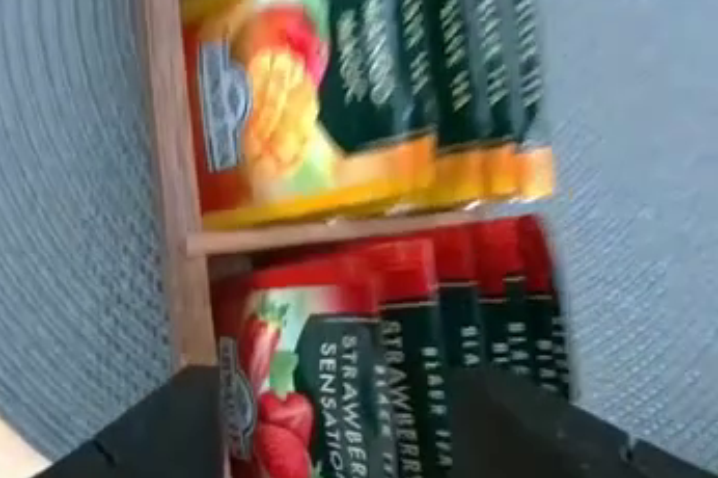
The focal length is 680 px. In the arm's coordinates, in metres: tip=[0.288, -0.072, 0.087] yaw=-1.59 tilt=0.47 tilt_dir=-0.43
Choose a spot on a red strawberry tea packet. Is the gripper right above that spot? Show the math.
Red strawberry tea packet: at (401, 260)
Going straight down, the gripper lands at: (301, 368)
Gap right in the image ≈ 0.016 m
Gap up in the image ≈ 0.021 m
Image right, in the arm's axes = (cos(yaw), sin(yaw)) = (cos(-1.59), sin(-1.59)) = (-0.019, -1.000)
Image up, in the arm's axes = (-sin(yaw), cos(yaw)) = (1.000, -0.019)
Move = gap right * image right + gap up * image up = 0.016 * (-0.019, -1.000) + 0.021 * (1.000, -0.019) = (0.021, -0.016) m
Goal = tip + move = (0.288, -0.072) + (0.021, -0.016) = (0.309, -0.088) m
Distance to move = sqrt(0.021^2 + (-0.016)^2) = 0.026 m
Lined up (within 0.02 m)? 0.026 >= 0.02, so no
